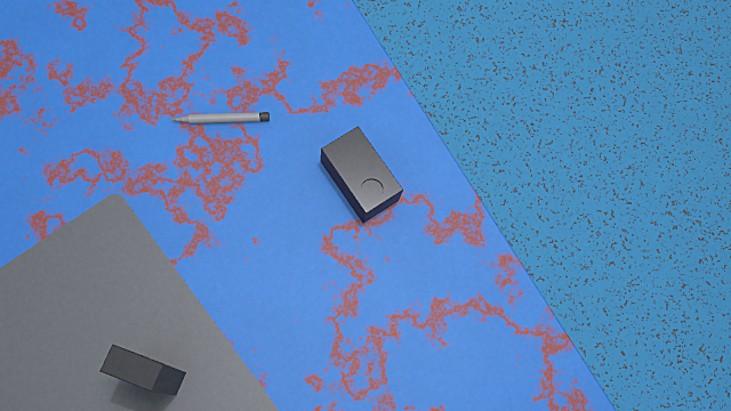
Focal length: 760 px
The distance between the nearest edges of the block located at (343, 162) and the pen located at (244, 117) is 6.0 centimeters.
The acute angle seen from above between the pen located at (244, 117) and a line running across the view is 4 deg.
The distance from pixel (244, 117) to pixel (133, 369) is 25.7 centimeters.
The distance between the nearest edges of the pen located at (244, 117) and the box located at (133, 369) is 20.9 centimeters.
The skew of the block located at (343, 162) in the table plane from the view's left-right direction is 56 deg.
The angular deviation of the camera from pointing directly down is 16 deg.
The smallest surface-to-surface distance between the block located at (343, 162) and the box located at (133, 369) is 19.8 centimeters.
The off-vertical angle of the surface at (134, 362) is 90 deg.
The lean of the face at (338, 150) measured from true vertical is 90 deg.
